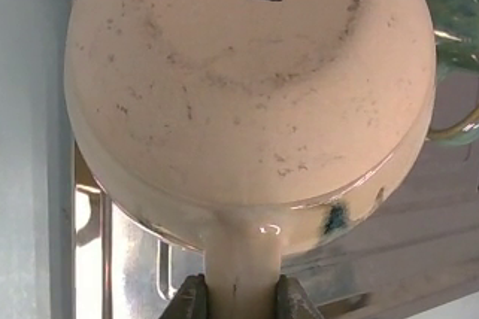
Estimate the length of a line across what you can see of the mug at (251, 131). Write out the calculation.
True size ≈ 7.8 cm
Opposite edges: (71, 15), (372, 210)
Apparent size = √((372 - 71)² + (210 - 15)²) = 359 px
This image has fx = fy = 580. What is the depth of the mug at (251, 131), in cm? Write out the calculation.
Distance = focal length · true size / apparent size = 580 · 7.8 / 359 = 12.6 cm
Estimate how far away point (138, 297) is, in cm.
23.1
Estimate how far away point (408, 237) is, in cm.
34.2
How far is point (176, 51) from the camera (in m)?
0.119
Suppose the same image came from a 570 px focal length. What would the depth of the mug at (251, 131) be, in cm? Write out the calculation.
Distance = focal length · true size / apparent size = 570 · 7.8 / 359 = 12.4 cm
